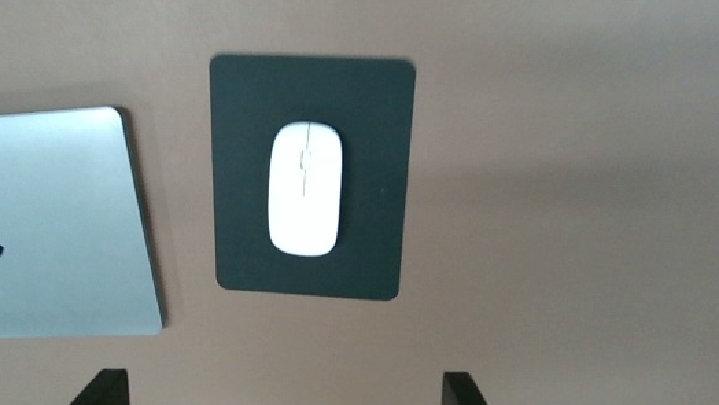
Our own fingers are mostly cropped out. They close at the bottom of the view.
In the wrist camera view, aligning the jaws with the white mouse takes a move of 0 millimeters to the right and 76 millimeters up.
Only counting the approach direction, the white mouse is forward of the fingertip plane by 264 millimeters.
